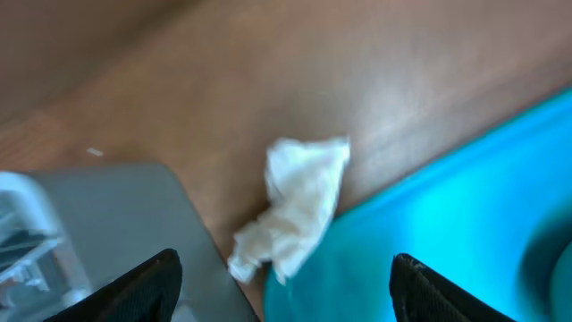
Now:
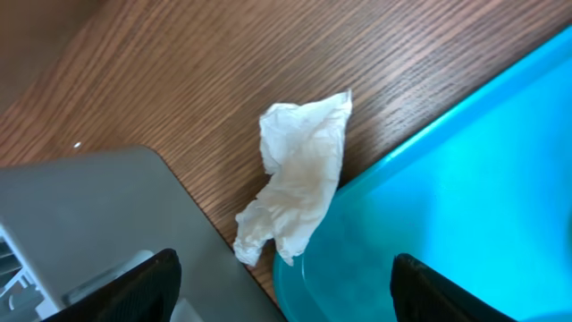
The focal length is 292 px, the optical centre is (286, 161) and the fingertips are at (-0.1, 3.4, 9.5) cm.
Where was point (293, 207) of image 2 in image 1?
[291, 233]
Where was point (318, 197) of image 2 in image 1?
[314, 227]
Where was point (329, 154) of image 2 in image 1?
[326, 192]
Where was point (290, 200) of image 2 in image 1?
[289, 227]
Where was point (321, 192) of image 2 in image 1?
[317, 223]
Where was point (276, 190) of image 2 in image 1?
[277, 216]
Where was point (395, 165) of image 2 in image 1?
[379, 207]
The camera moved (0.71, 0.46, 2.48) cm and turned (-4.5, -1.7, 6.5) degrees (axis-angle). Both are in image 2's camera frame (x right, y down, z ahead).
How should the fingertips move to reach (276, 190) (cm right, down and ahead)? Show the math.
In image 1: (277, 216)
Lens distortion: small, but the point shifts too little to triangulate reliably
Estimated depth ≈ 17.0 cm
Right of the camera = (x - centre x) × depth / focal length = (276 - 286) × 17.0 / 292 = -0.6 cm
Down from the camera = (y - centre y) × depth / focal length = (190 - 161) × 17.0 / 292 = 1.7 cm
From the fingertips = (right, down, depth) - fingertips = (-0.6, 1.7, 17.0) - (-0.1, 3.4, 9.5) = (-0.5, -1.7, 7.5) cm
Would the fingertips close on that exact spot? no
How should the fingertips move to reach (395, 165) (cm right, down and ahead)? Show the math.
In image 1: (379, 207)
Lens distortion: small
With the camera's turn undone = (379, 207) rotated by (4.5, 1.7, -6.5) degrees = (391, 173)
Shift in y = 173 - 165 = 8 px, too small to triangulate
Estimated depth ≈ 16.3 cm
Right of the camera = (x - centre x) × depth / focal length = (395 - 286) × 16.3 / 292 = 6.1 cm
Down from the camera = (y - centre y) × depth / focal length = (165 - 161) × 16.3 / 292 = 0.2 cm
From the fingertips = (right, down, depth) - fingertips = (6.1, 0.2, 16.3) - (-0.1, 3.4, 9.5) = (6.2, -3.2, 6.8) cm
Would the fingertips close on that exact spot? no
